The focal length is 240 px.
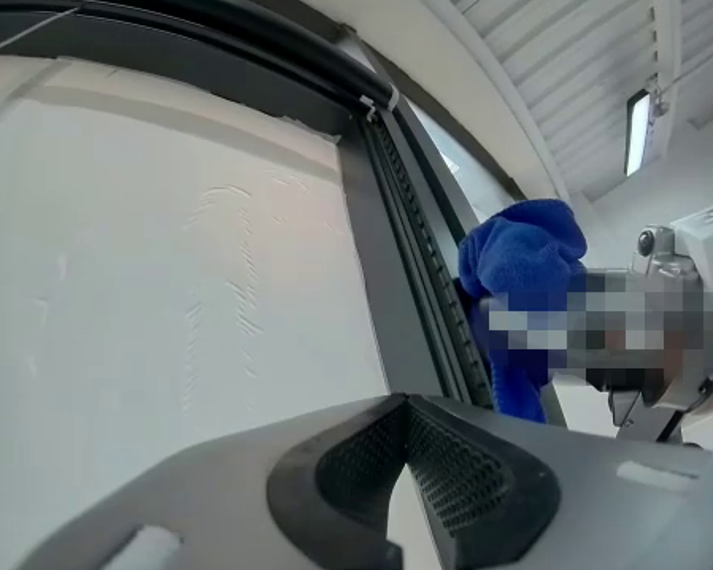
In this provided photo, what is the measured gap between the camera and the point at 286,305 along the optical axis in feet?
0.592

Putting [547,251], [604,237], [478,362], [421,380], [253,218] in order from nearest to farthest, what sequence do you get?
1. [547,251]
2. [478,362]
3. [421,380]
4. [253,218]
5. [604,237]

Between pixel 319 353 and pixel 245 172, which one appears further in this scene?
pixel 245 172

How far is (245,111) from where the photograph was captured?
0.254 metres

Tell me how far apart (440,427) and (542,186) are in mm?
2555

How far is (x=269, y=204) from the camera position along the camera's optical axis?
0.216 metres

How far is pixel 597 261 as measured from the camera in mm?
1714

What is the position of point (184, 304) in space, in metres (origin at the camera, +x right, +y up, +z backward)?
(-0.108, -0.012, -0.140)

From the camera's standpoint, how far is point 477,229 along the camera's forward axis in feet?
0.444

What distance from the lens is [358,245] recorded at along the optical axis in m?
0.253

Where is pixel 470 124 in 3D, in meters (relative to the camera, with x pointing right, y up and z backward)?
(0.655, 0.987, -1.183)

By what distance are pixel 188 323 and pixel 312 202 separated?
0.166 metres

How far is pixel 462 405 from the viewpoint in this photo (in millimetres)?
89

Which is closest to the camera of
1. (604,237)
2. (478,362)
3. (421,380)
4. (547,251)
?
(547,251)

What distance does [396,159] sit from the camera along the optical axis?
0.766 ft

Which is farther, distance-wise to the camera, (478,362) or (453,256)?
(453,256)

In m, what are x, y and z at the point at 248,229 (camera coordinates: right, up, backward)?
(-0.089, 0.045, -0.192)

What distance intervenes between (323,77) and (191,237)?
0.780ft

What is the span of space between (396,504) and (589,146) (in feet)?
9.612

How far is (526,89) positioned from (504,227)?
1.899 m

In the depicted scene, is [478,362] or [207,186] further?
[207,186]

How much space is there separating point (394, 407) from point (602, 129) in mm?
2845

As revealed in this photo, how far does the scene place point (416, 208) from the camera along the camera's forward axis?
20.4 centimetres
